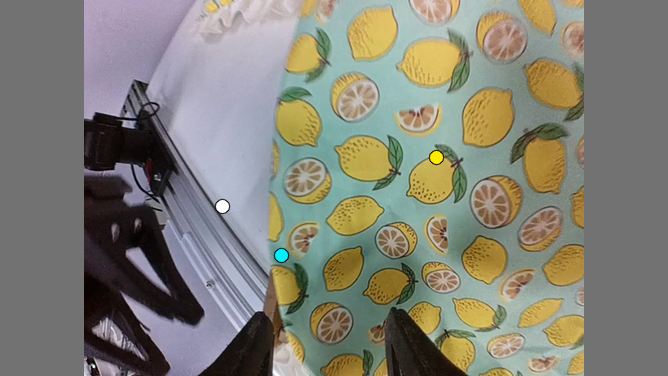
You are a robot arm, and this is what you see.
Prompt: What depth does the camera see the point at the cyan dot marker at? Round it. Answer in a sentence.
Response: Along the camera's viewing axis, the point at the cyan dot marker is 0.12 metres out.

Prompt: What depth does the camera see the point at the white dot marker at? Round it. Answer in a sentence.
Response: Seen from the camera, the point at the white dot marker lies at a depth of 0.33 metres.

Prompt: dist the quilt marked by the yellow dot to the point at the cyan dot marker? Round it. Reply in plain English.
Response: Straight-line distance, the quilt marked by the yellow dot to the point at the cyan dot marker: 0.08 metres.

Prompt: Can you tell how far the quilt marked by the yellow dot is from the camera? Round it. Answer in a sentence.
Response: Relative to the camera, the quilt marked by the yellow dot sits at a depth of 0.11 metres.

